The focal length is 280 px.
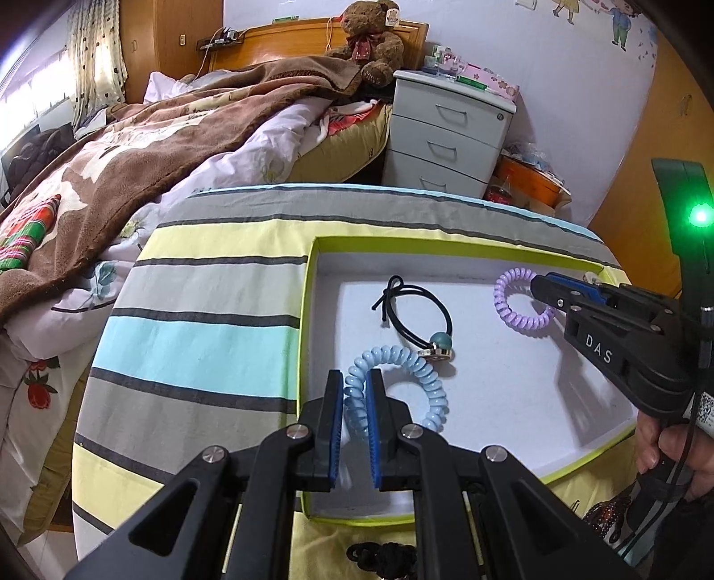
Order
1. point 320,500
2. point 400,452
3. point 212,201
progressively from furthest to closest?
point 212,201, point 320,500, point 400,452

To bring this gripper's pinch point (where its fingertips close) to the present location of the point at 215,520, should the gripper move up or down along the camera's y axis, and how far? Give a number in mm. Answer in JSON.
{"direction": "down", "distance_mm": 17}

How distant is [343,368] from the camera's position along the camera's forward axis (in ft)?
0.479

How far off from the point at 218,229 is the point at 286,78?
79.0 cm

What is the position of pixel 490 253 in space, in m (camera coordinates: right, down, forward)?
(0.098, -0.038, 0.177)

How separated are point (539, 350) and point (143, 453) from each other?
26.1 centimetres

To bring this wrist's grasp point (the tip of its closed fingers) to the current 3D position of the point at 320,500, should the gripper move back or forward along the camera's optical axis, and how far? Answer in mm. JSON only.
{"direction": "back", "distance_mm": 26}

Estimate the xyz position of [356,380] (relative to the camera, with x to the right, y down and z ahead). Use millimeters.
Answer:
(2, 35, 129)

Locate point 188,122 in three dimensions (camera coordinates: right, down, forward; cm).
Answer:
(-52.6, -59.0, 61.3)

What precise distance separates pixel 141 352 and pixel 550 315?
0.289m

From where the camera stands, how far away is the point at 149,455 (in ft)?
0.341

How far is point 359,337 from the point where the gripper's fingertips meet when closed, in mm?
33

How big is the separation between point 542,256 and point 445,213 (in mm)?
103

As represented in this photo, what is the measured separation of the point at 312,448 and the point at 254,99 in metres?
0.859

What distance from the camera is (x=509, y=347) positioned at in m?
0.161

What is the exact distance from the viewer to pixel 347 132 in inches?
27.24

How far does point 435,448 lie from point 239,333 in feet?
0.418

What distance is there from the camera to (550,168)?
91.4cm

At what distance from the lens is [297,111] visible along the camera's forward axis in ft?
1.743

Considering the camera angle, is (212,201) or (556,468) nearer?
(556,468)

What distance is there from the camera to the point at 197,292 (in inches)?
6.71

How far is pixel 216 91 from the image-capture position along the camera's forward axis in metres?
0.728

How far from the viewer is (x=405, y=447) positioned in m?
0.075

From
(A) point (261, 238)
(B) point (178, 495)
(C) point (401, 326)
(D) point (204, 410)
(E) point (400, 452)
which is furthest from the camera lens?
(A) point (261, 238)

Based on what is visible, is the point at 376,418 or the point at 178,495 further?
the point at 376,418

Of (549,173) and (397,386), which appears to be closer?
(397,386)

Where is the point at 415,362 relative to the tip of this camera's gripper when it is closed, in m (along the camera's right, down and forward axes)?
(0.032, -0.007, 0.006)
